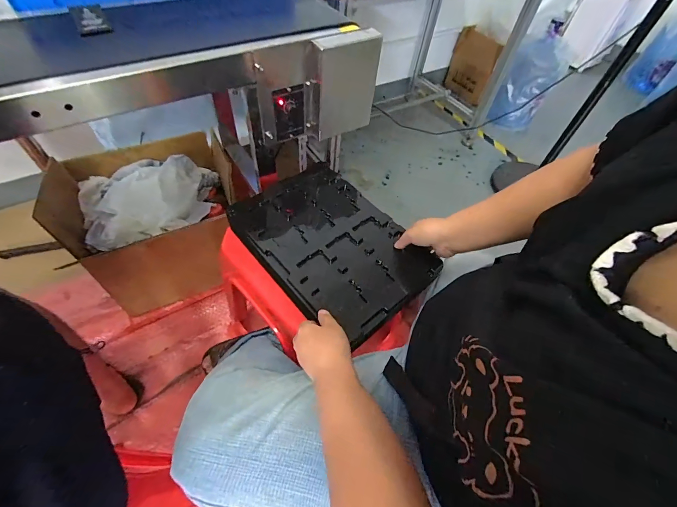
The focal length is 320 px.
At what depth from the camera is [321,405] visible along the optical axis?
32.7cm

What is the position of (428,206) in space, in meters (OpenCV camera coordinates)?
(0.401, -0.210, 1.422)

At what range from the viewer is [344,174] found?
4.771 ft

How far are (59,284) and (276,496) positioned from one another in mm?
1103

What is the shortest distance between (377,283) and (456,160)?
4.286 ft

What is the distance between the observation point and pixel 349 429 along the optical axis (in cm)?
30.1

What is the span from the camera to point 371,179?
145.6 cm

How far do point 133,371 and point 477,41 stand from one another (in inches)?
85.66

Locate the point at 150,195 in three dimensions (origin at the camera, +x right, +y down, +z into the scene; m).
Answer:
(-0.481, -0.150, 0.817)

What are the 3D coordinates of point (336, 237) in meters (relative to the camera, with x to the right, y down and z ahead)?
(-0.003, -0.027, 0.561)

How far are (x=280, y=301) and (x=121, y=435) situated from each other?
61.6cm

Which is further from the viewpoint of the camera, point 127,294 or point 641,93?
point 641,93

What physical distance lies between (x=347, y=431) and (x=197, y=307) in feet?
2.71

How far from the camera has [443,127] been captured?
1.67 m

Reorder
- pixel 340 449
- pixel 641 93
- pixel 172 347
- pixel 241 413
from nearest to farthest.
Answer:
pixel 340 449 < pixel 241 413 < pixel 172 347 < pixel 641 93

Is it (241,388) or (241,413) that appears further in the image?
(241,388)

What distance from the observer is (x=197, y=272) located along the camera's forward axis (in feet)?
3.15

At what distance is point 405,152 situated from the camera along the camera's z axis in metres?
1.55

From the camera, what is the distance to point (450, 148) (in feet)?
5.33

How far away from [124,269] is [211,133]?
435mm

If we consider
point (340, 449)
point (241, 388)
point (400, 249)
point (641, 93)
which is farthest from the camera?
point (641, 93)

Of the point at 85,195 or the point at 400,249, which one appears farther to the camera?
the point at 85,195

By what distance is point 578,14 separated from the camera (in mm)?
2042
